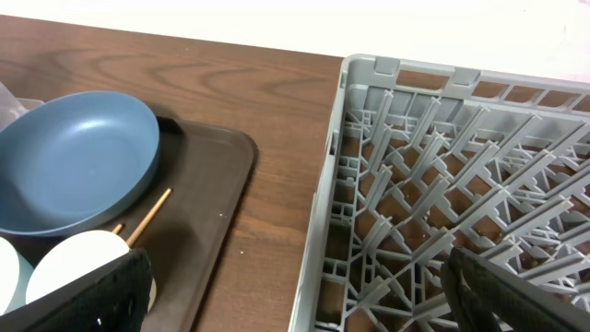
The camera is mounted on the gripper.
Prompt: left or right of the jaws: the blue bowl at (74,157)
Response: left

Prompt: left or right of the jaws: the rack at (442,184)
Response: right

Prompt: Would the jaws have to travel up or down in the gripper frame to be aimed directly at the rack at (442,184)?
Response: down

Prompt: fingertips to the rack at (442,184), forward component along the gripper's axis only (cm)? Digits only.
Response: 17.6

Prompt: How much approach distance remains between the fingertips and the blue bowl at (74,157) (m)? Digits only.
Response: 0.290

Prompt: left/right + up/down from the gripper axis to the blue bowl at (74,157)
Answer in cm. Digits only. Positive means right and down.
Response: (-29.3, 8.4)

